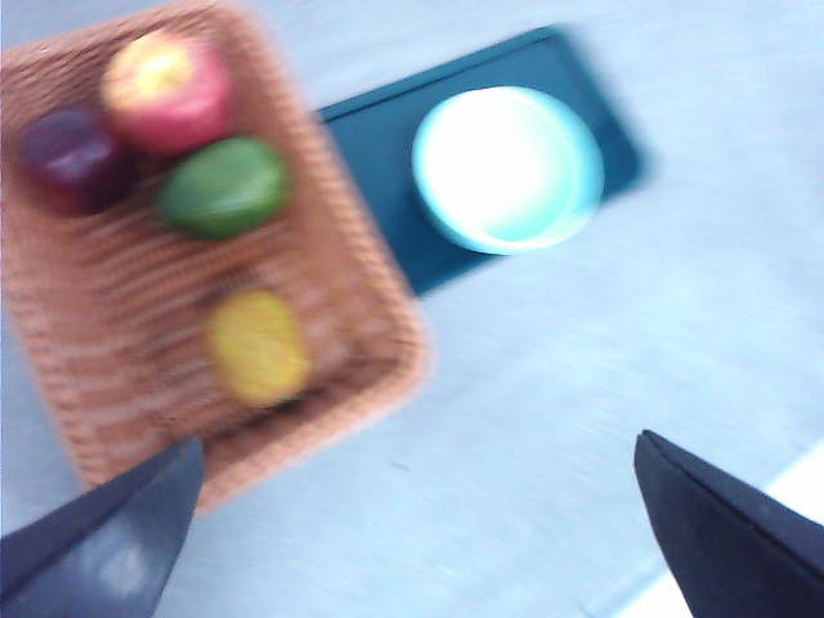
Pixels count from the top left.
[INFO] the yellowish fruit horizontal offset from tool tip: 9.5 cm left
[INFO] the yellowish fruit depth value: 33.9 cm
